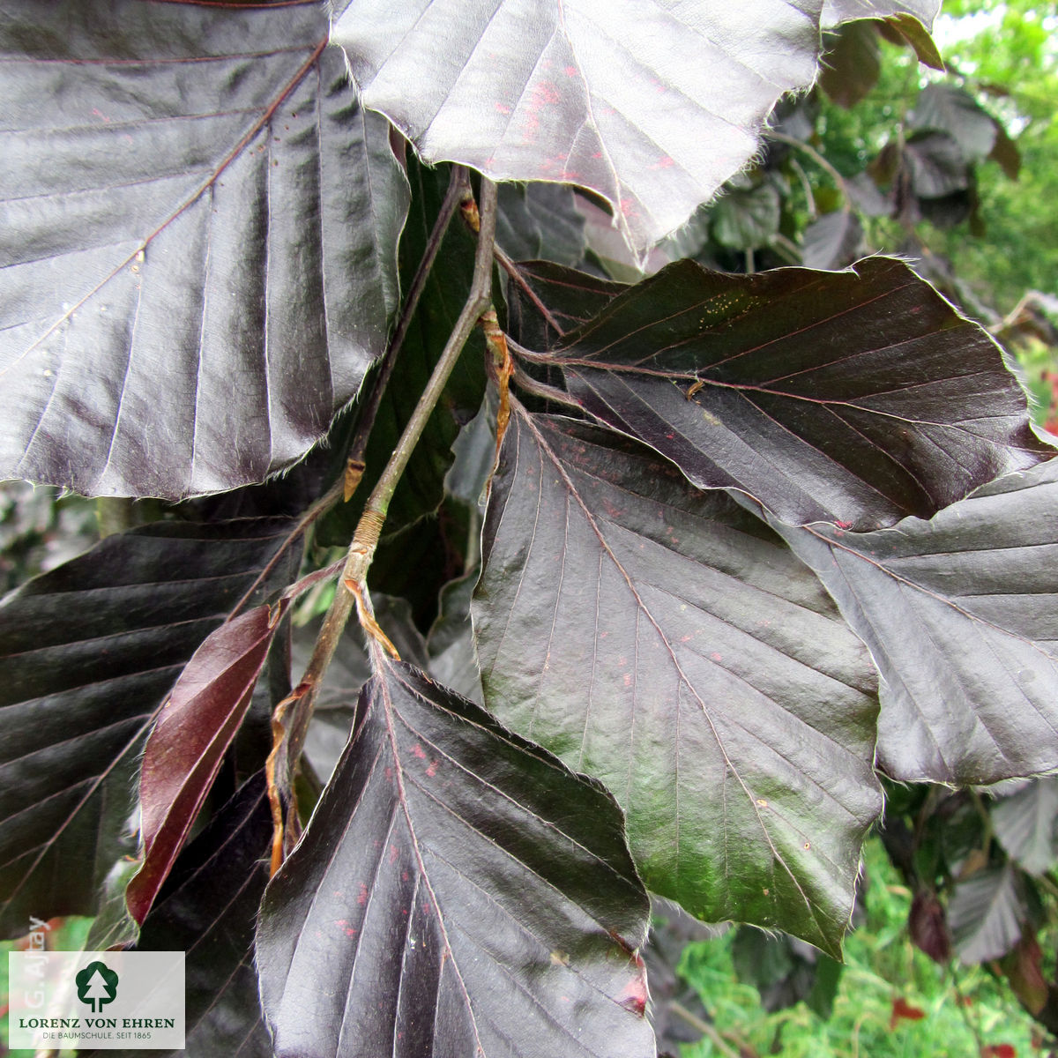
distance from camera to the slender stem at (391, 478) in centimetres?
15.6 centimeters

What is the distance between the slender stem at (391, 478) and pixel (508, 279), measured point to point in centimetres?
4.6 centimeters

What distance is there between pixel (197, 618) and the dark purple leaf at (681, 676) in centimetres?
7.8 centimeters

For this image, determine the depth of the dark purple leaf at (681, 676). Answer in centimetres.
14.8 centimeters

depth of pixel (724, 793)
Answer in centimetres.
14.5 centimeters

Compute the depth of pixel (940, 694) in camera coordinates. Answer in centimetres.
16.2 centimeters

